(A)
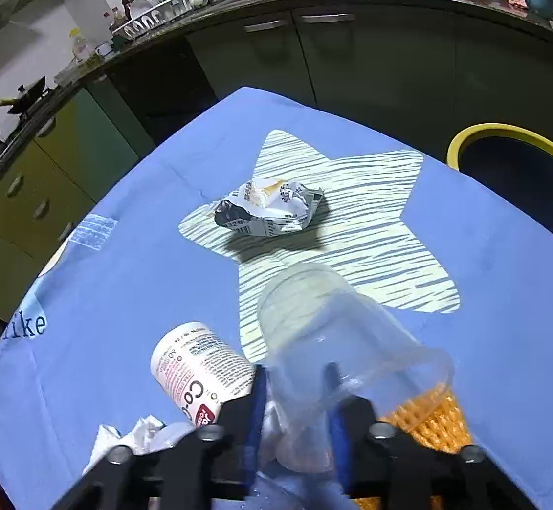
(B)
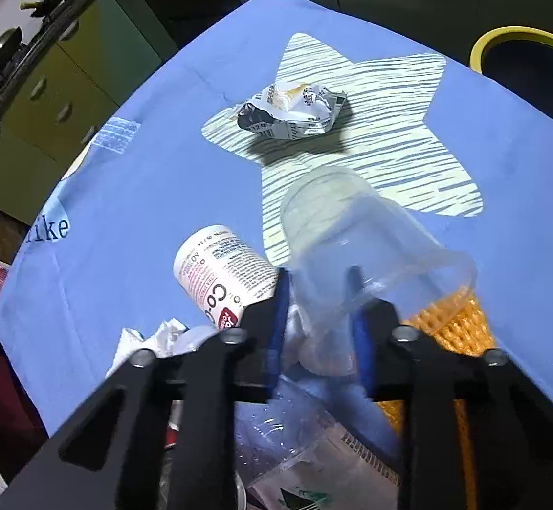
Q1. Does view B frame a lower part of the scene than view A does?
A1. yes

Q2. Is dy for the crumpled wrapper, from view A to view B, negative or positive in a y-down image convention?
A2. negative

